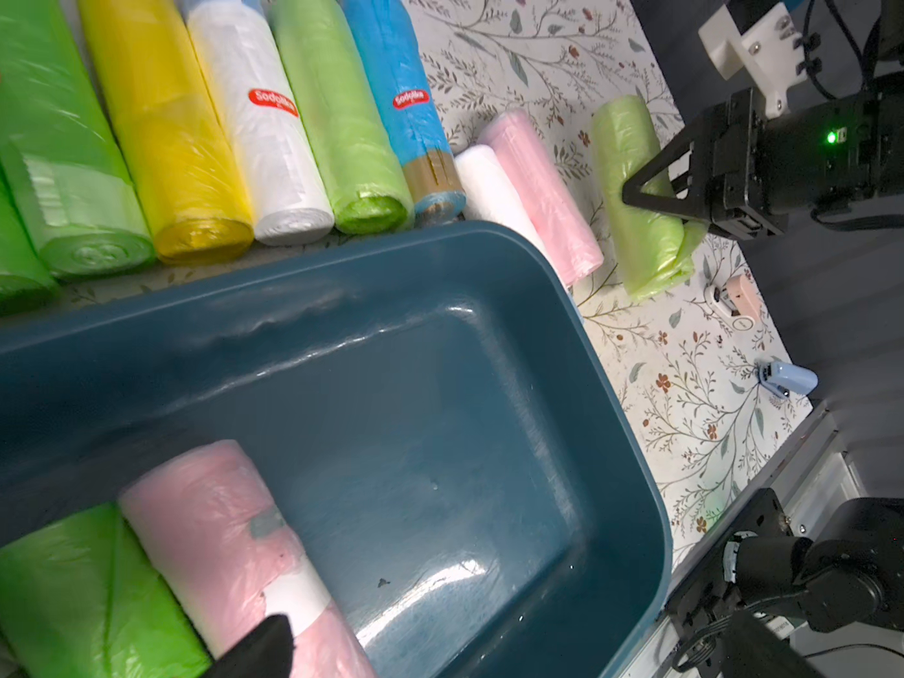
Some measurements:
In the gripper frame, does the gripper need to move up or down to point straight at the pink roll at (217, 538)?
down
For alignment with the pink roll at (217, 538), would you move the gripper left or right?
left
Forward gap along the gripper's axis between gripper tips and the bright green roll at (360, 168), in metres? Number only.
0.220
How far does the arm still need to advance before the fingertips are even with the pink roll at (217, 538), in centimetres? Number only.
6.8
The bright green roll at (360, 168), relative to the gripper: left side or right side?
left
